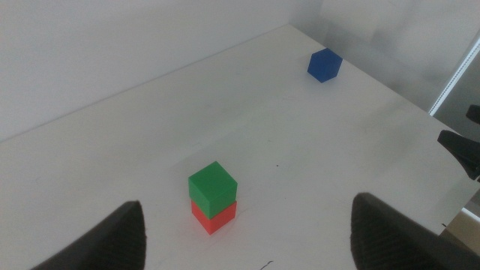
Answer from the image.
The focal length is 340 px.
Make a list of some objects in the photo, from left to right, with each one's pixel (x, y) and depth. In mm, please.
green cube: [211, 188], 466 mm
red cube: [212, 225], 520 mm
blue cube: [324, 65], 790 mm

